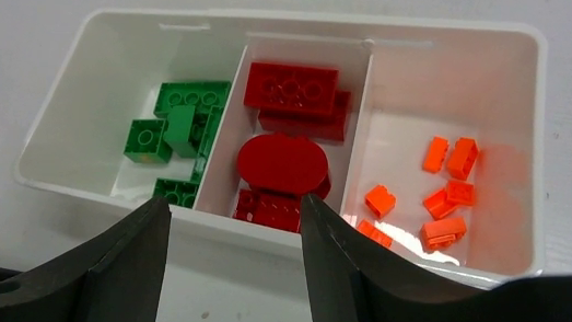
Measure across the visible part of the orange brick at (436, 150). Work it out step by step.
Physical size ≈ 2.4 cm
Endpoints: (430, 171), (441, 138)
Size in pixels = √((441 − 430)² + (171 − 138)²) = 35 px
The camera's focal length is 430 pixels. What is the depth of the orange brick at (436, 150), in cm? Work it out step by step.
Distance from the camera = focal length × physical size ÷ size in pixels = 430 × 2.4 ÷ 35 = 29.5 cm
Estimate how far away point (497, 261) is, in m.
0.222
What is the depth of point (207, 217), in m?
0.226
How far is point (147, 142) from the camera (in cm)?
34.9
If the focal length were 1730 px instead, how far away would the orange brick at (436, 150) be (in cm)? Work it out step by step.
Distance from the camera = focal length × physical size ÷ size in pixels = 1730 × 2.4 ÷ 35 = 118.6 cm
